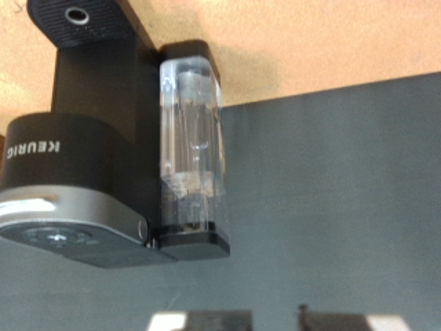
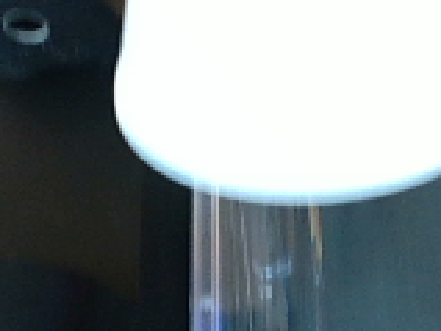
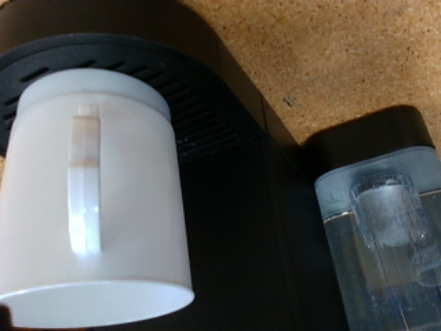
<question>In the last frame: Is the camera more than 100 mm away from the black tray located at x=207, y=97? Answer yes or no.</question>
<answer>Yes</answer>
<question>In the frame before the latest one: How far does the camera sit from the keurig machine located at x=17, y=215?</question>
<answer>548 mm</answer>
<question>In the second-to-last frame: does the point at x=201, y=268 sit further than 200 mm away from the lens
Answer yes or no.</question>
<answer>Yes</answer>
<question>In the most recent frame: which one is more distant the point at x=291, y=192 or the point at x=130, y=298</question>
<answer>The point at x=291, y=192</answer>
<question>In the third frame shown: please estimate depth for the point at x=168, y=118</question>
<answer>182 mm</answer>
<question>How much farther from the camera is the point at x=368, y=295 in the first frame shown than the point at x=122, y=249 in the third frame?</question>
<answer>527 mm</answer>
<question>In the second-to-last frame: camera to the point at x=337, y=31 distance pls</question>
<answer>135 mm</answer>
